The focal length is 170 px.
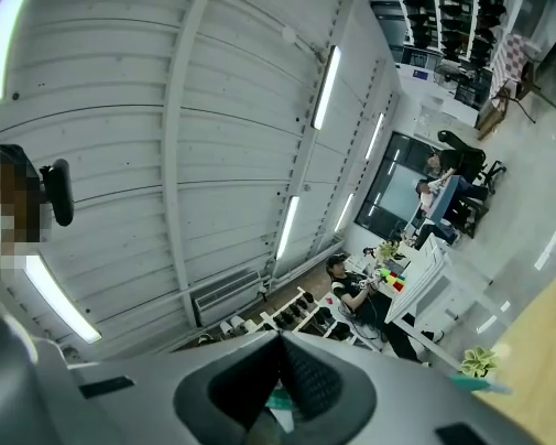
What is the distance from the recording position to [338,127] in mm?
3176

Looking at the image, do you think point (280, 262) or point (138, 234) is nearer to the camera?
point (138, 234)

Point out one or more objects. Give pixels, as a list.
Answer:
- pouch (279,400)

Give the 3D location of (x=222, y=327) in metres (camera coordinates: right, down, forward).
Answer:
(-0.868, 1.597, 2.181)

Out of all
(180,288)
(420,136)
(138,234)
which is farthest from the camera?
(420,136)

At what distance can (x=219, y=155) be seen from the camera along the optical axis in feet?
6.042

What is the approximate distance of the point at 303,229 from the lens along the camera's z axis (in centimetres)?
416.6

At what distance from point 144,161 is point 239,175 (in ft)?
3.685

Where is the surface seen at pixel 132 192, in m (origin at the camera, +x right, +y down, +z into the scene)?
(-1.367, -0.334, 1.305)

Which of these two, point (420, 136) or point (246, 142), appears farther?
point (420, 136)

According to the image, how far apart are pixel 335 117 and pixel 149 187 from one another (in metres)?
3.252

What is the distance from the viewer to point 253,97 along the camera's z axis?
1754mm

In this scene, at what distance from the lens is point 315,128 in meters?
2.129

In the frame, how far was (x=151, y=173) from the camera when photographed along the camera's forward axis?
4.524ft

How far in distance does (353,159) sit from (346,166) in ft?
0.900

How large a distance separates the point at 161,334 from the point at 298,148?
13.091 ft

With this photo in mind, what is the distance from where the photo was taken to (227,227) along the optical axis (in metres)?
2.414

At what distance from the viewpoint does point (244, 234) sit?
2751 millimetres
